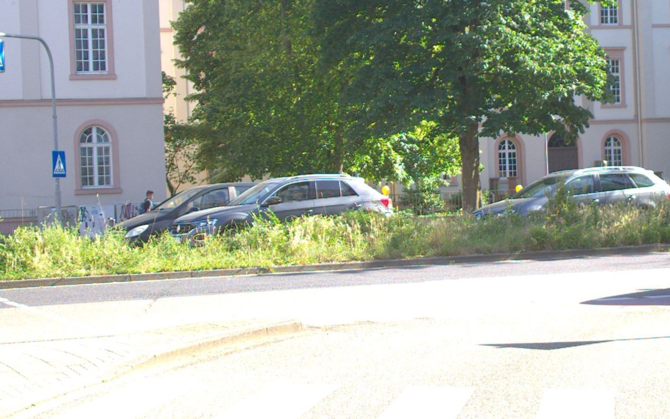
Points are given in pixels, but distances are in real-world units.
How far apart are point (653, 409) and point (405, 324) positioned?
650cm

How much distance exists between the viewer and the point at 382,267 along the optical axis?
28.3 meters

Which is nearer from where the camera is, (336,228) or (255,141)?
(336,228)

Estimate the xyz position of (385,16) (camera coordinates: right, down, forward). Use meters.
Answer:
(1.59, -6.00, 54.23)

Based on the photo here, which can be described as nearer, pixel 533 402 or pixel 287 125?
pixel 533 402

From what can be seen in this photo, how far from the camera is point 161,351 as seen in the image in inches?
580

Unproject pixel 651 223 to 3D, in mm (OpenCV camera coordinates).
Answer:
(5765, 254, 31396)

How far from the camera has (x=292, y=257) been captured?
1106 inches

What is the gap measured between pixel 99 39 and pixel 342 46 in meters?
8.51

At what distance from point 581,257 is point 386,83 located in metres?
21.6

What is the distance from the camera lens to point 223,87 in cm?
7001

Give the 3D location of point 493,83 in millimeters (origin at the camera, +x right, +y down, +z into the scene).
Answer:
(4795, -3789, 52154)

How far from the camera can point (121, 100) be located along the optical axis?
57927 mm

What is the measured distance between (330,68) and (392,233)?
29.7 metres

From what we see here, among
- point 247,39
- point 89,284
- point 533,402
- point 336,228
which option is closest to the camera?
point 533,402

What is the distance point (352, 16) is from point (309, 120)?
237 inches

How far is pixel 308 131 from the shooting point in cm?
5956

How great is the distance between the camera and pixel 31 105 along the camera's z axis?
5698cm

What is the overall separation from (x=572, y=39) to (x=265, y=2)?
34.8 ft

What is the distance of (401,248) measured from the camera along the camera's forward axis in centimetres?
2899

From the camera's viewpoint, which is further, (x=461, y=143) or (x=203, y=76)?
(x=203, y=76)

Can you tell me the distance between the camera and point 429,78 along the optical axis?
175 feet

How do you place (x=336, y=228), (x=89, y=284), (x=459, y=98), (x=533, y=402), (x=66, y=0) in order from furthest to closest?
(x=66, y=0) > (x=459, y=98) > (x=336, y=228) > (x=89, y=284) > (x=533, y=402)
